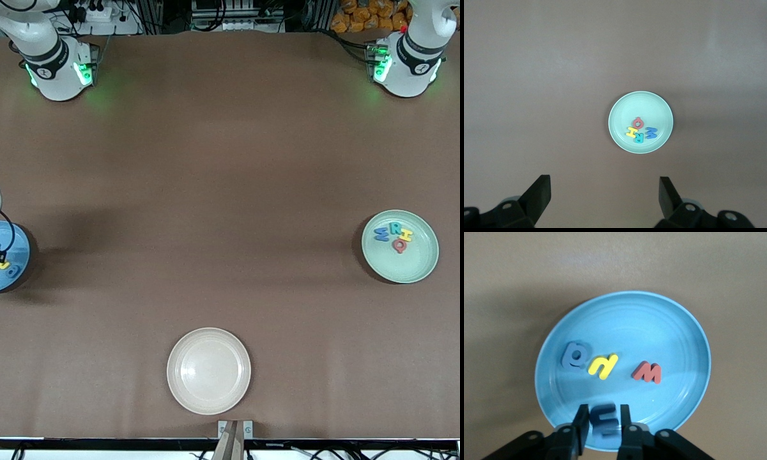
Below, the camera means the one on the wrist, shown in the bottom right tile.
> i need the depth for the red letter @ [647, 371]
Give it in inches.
I'd say 8.6 inches.
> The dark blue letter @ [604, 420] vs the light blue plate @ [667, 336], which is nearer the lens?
Going with the dark blue letter.
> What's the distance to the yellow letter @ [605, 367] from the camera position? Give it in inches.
That's 8.1 inches.
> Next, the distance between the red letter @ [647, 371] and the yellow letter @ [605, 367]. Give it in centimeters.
approx 5.1 centimeters
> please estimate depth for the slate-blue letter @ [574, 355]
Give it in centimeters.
Around 20.1 centimeters.
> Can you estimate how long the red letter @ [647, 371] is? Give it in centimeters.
Looks like 3.3 centimeters.
